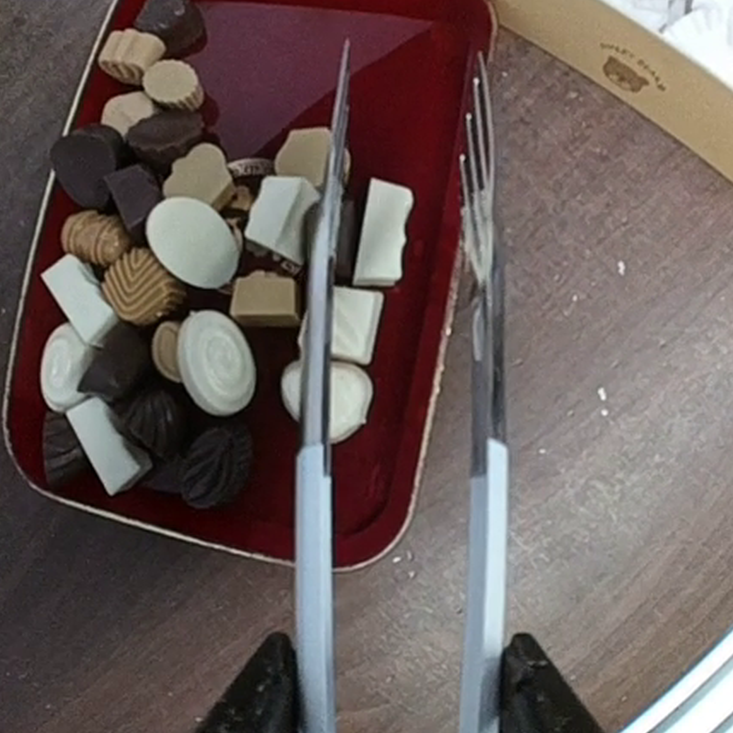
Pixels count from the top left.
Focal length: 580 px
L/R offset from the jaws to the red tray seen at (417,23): right: 0.8 cm
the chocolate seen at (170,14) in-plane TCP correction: left: 9.7 cm, up: 13.9 cm
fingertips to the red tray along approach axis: 19.4 cm
